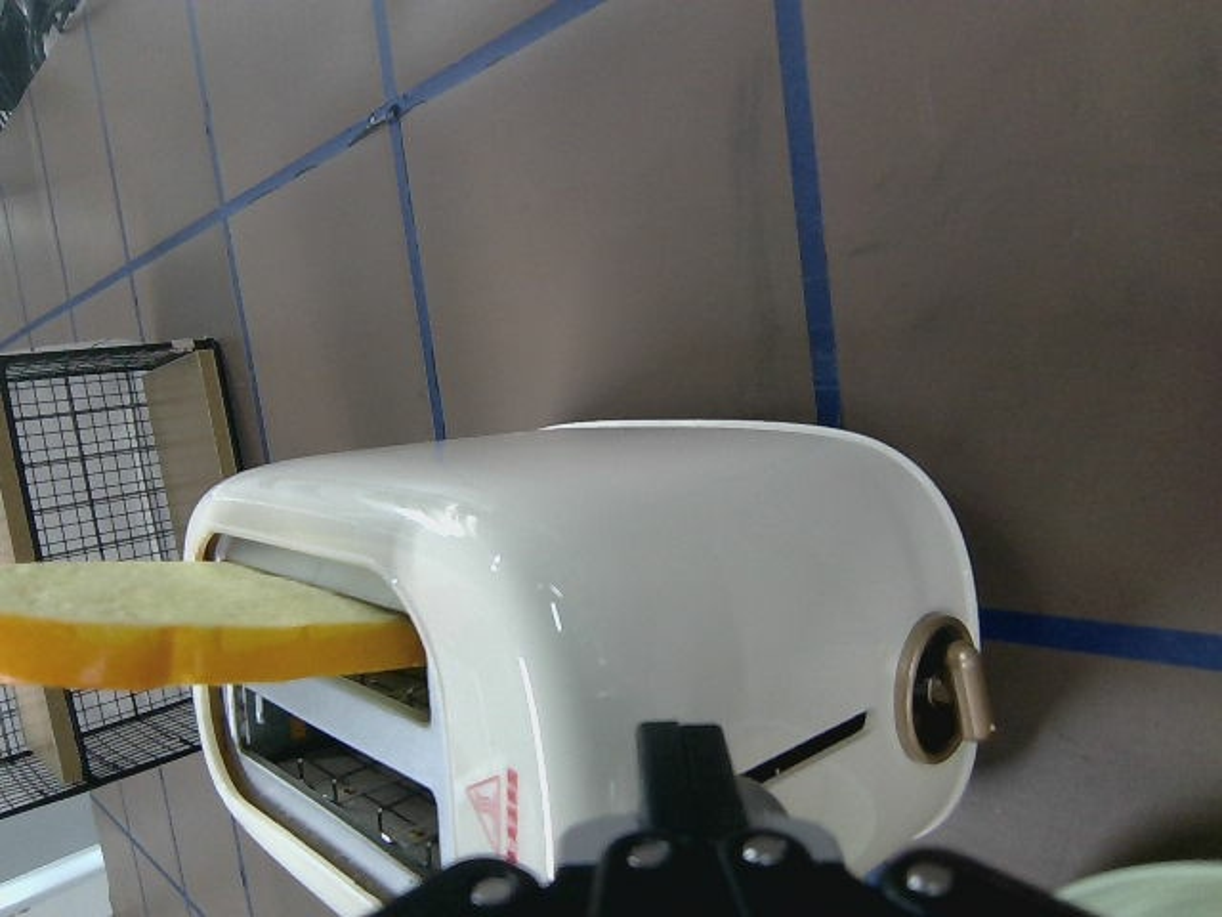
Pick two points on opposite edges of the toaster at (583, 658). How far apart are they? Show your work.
Real size ≈ 25.9 cm
Endpoints: (197, 691), (977, 625)
Apparent size = sqrt((977 - 197)^2 + (691 - 625)^2) = 783 px
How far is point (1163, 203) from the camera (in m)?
0.220
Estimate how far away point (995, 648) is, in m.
0.272
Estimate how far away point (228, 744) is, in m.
0.306
